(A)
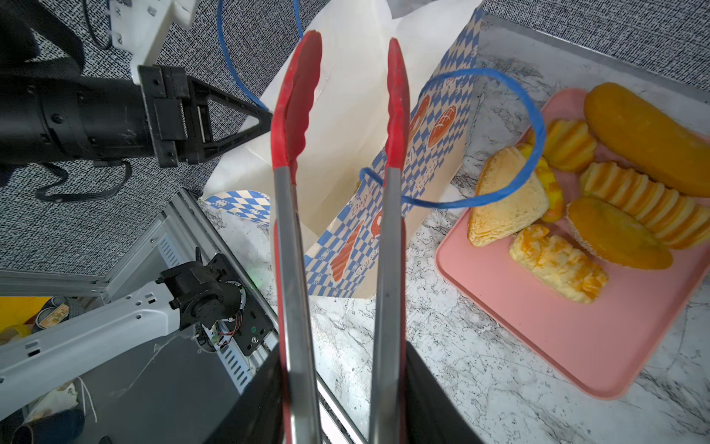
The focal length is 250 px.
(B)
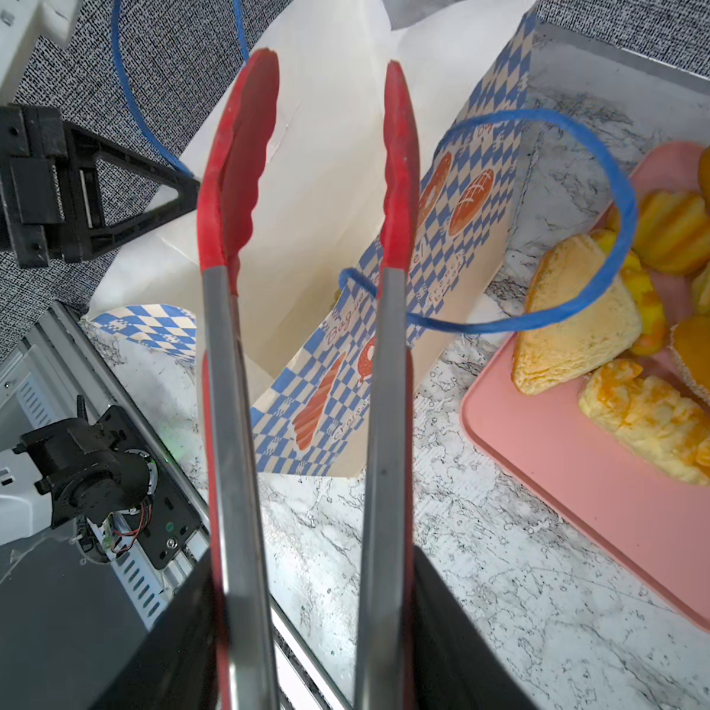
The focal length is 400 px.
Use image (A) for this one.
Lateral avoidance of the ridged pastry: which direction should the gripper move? Left.
